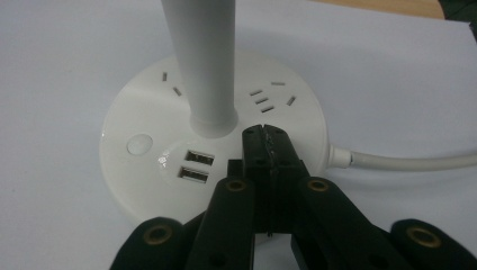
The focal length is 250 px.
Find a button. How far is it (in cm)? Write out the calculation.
Location: (138, 145)
Opposite edges: (127, 144), (152, 144)
Span in pixels = 152 - 127 = 25 px
Physical span: about 1.2 cm
Distance from the camera = focal length * physical span / span in pixels = 250 * 1.2 / 25 = 12.0 cm
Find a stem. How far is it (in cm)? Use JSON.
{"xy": [205, 62], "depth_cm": 7.4}
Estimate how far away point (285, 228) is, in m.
0.079
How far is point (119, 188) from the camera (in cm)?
10.7
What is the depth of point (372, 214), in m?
0.132
